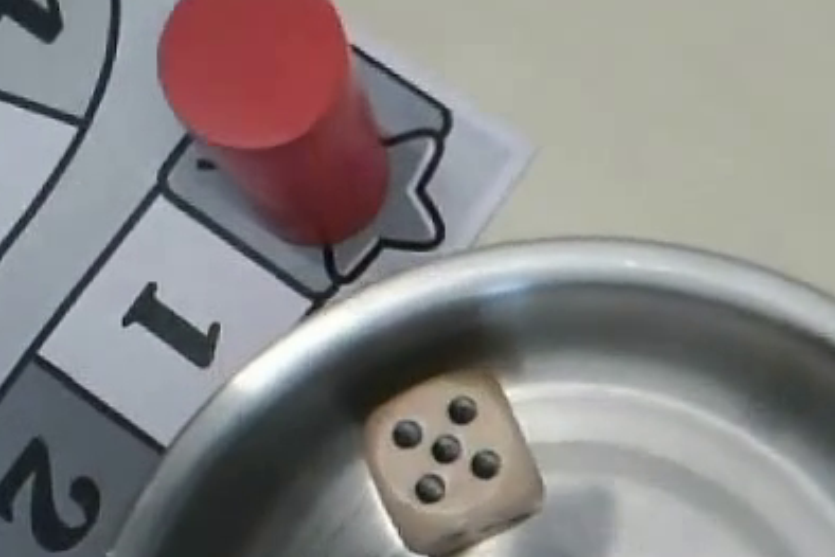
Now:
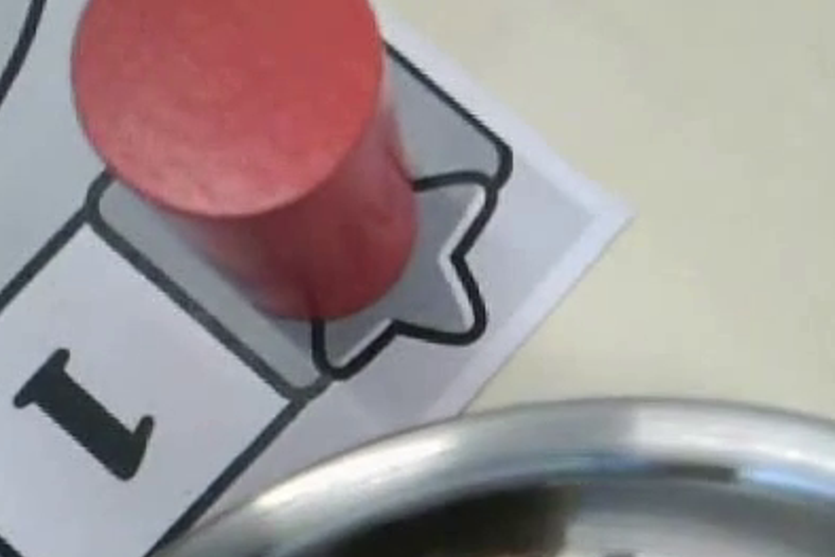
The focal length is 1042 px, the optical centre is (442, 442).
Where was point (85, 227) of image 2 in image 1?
[159, 197]
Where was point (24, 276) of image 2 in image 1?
[120, 235]
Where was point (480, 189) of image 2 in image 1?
[430, 140]
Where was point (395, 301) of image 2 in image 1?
[379, 225]
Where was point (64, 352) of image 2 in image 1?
[153, 284]
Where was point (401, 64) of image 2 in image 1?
[368, 61]
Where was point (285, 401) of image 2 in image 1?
[309, 302]
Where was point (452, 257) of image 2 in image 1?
[416, 189]
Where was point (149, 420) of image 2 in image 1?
[216, 325]
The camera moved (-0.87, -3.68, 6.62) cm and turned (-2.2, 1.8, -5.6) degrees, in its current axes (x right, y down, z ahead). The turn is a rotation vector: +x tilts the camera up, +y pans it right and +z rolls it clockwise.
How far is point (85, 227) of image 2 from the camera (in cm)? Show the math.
In image 1: (159, 197)
Lens distortion: small
Without the rotation = (159, 197) rotated by (2.2, -1.8, 5.6) degrees = (148, 123)
Shift in y = 123 − 227 = -104 px
Pixels from centre = 123 − 442 = -319 px
Depth = (focal length × move down − pixels from centre × move ahead) / shift = (1042 × (-3.68) − (-319) × 6.62) / (-104) = (-3834.56 − (-2111.78)) / (-104) = -1722.78 / (-104) = 16.6 cm
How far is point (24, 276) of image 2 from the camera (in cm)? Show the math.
In image 1: (120, 235)
Lens distortion: small
Without the rotation = (120, 235) rotated by (2.2, -1.8, 5.6) degrees = (105, 158)
Shift in y = 158 − 276 = -118 px
Pixels from centre = 158 − 442 = -284 px
Depth = (focal length × move down − pixels from centre × move ahead) / shift = (1042 × (-3.68) − (-284) × 6.62) / (-118) = (-3834.56 − (-1880.08)) / (-118) = -1954.48 / (-118) = 16.6 cm
